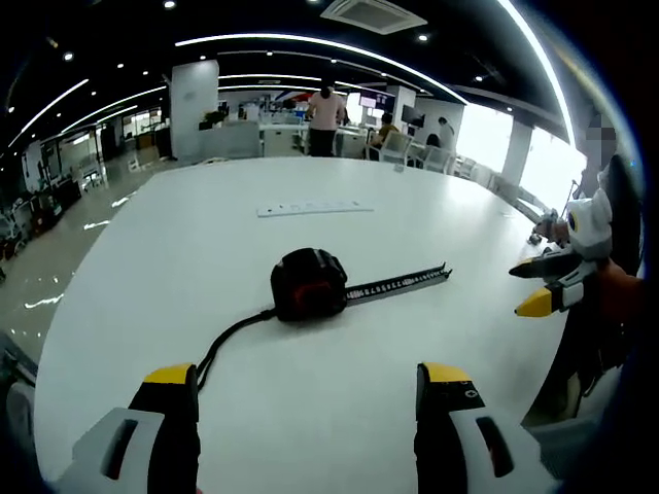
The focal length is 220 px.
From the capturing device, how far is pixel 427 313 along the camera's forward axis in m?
0.292

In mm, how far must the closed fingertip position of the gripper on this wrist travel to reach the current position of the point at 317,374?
116

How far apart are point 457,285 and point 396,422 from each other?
11.13 inches

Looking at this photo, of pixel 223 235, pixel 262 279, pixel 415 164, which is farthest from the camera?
pixel 415 164

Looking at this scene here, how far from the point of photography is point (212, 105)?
141.70 inches

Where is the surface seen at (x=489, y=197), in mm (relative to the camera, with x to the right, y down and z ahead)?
(1191, -436, 1106)

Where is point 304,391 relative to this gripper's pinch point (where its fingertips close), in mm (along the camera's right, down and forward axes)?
(-16, 76, 80)

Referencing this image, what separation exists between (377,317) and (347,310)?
42 millimetres

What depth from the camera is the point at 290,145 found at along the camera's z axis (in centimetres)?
307.1

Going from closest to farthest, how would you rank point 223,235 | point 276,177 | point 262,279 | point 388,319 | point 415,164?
point 388,319 < point 262,279 < point 223,235 < point 276,177 < point 415,164

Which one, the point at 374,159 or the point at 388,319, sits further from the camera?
the point at 374,159

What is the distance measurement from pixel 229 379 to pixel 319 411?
100 mm

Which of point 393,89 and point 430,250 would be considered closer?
point 430,250

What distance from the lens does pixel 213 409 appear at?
0.163 meters

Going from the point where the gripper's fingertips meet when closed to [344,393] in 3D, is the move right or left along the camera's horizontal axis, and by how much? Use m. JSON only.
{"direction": "right", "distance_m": 0.026}

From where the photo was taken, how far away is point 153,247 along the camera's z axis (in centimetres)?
34.6

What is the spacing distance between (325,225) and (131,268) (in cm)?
40.6

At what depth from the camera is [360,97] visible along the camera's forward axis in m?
3.202

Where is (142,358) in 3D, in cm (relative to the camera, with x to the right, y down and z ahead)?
(-21.2, 12.0, 18.2)

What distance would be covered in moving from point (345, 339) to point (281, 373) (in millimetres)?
87

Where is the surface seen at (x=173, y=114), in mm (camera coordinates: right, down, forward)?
(-3176, -3237, 3256)

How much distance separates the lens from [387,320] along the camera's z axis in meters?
0.278

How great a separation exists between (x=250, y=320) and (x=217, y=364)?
0.071m

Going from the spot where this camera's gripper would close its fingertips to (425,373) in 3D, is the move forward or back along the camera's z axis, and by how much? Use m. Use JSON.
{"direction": "back", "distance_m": 0.028}

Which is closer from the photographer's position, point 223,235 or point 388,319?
point 388,319

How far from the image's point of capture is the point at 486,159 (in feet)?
12.544

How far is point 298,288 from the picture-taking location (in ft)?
0.752
